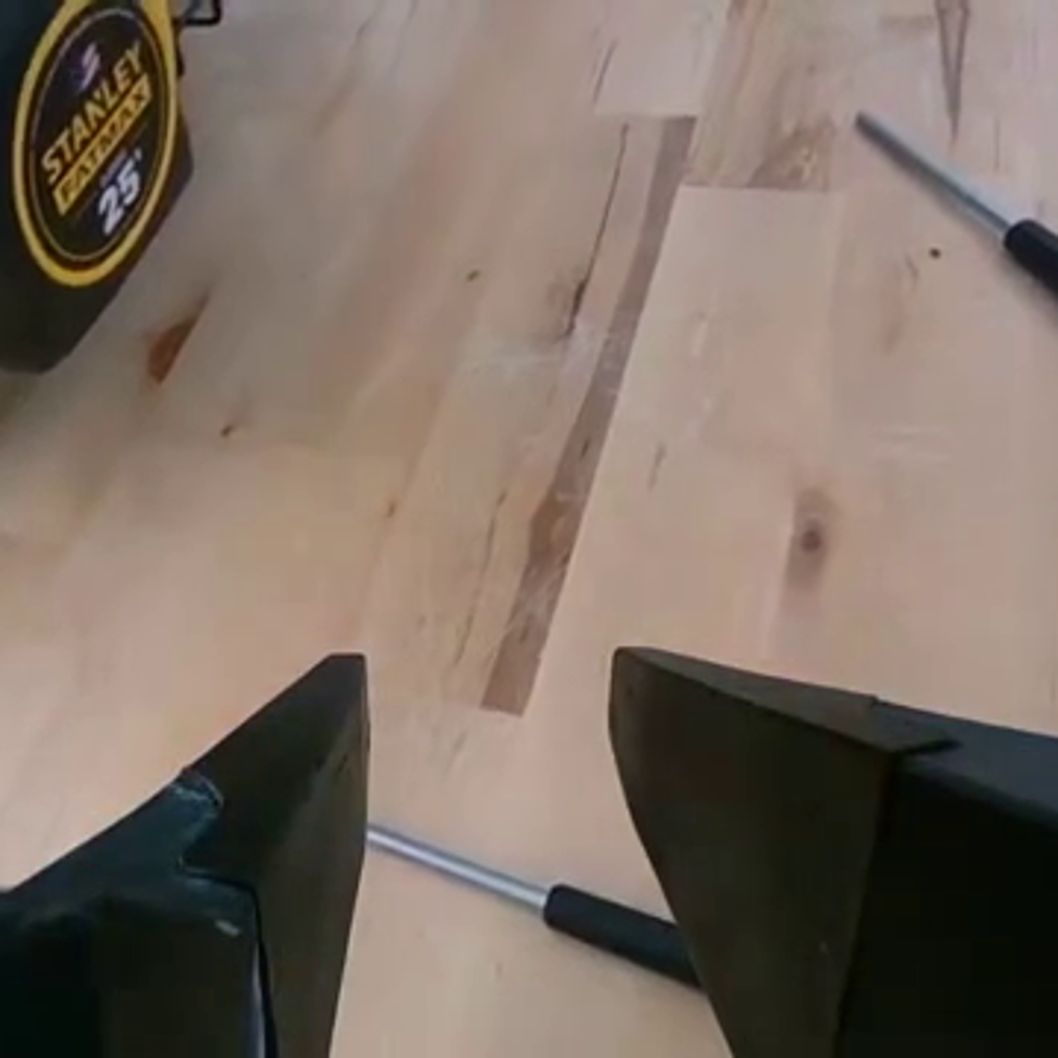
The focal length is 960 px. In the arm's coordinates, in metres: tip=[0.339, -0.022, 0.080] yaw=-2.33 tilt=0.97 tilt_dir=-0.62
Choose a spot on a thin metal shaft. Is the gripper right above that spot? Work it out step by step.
Thin metal shaft: pixel (515, 891)
Where the gripper would land: (558, 893)
Error right in the picture ≈ -0.008 m
Error up in the picture ≈ 0.002 m
Picture right, in the arm's axes = (cos(yaw), sin(yaw)) = (cos(-2.33), sin(-2.33)) = (-0.688, -0.725)
Picture up, in the arm's axes = (-sin(yaw), cos(yaw)) = (0.725, -0.688)
Move = error right · picture right + error up · picture up = -0.008 · (-0.688, -0.725) + 0.002 · (0.725, -0.688) = (0.007, 0.004) m
New position = tip + move = (0.339, -0.022) + (0.007, 0.004) = (0.346, -0.018) m
Length of the move = √(0.007² + 0.004²) = 0.008 m
Lined up (within 0.02 m)? 0.008 < 0.02, so yes
